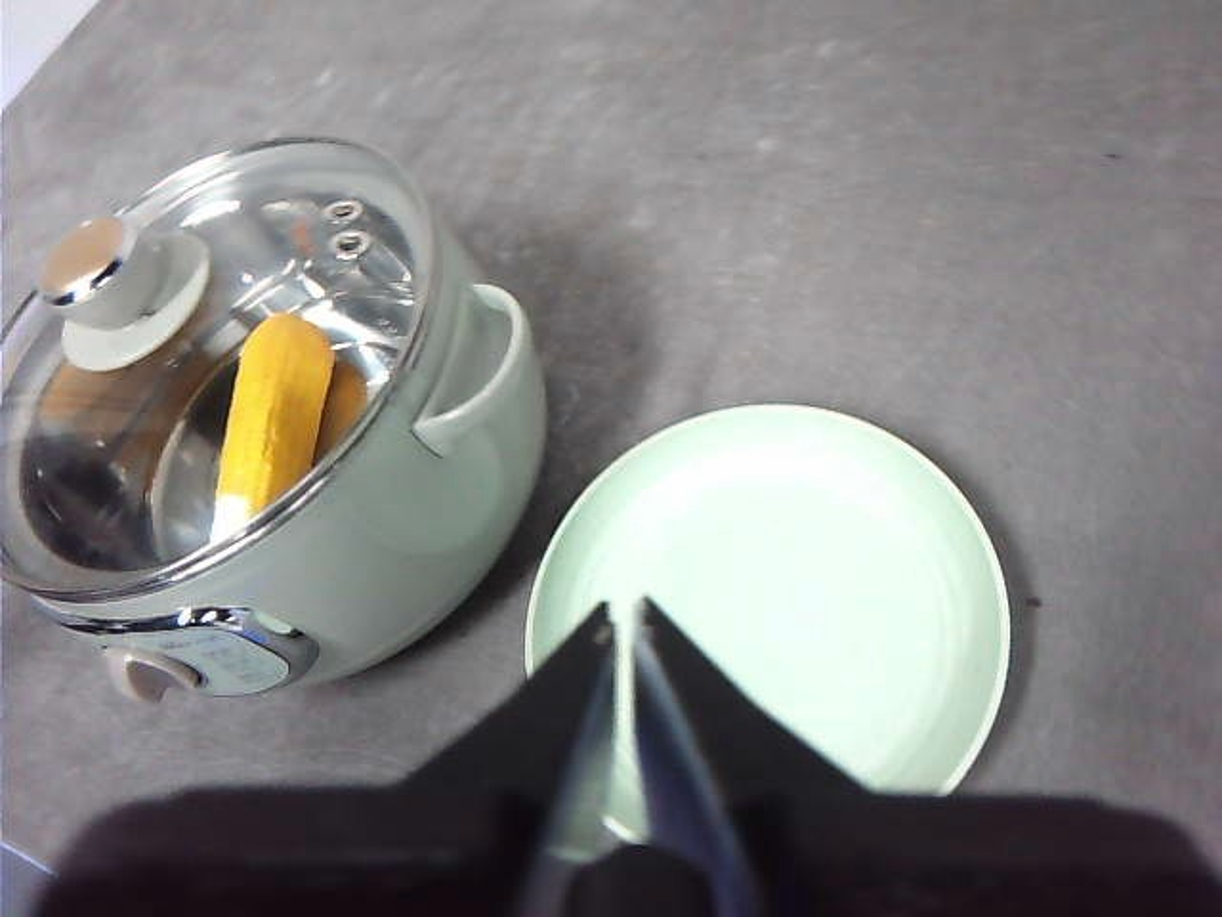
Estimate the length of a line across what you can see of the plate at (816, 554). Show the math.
Actual span ≈ 19.4 cm
Opposite edges: (576, 504), (1007, 652)
Span in pixels = √((1007 − 576)² + (652 − 504)²) = 456 px
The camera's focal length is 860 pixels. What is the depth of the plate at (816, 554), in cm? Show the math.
Depth = focal length × actual span ÷ span in pixels = 860 × 19.4 ÷ 456 = 36.6 cm
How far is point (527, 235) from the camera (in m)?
0.556
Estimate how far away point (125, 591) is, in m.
0.321
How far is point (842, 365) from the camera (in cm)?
43.4
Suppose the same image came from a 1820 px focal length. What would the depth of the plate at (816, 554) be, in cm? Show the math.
Depth = focal length × actual span ÷ span in pixels = 1820 × 19.4 ÷ 456 = 77.4 cm
